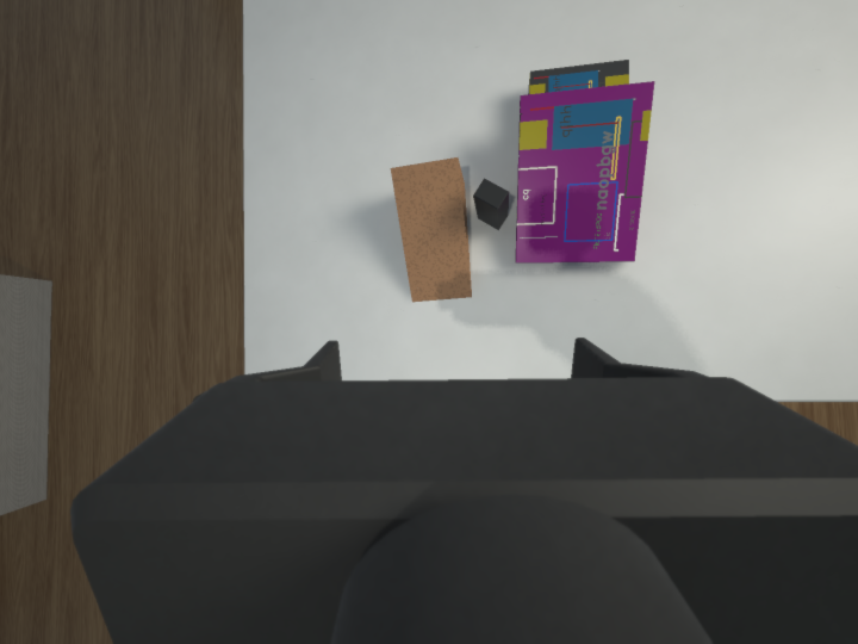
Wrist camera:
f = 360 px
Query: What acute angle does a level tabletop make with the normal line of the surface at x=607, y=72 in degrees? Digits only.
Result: 90
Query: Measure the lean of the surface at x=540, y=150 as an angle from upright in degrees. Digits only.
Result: 73
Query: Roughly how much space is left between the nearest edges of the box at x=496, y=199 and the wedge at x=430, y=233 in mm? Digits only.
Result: 11
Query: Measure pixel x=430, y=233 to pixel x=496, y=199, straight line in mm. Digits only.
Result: 70
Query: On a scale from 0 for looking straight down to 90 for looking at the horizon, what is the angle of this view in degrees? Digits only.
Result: 12
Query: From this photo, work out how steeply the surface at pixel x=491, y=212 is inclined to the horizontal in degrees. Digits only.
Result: 90
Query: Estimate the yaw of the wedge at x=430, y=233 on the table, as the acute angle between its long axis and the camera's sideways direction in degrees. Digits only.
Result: 87
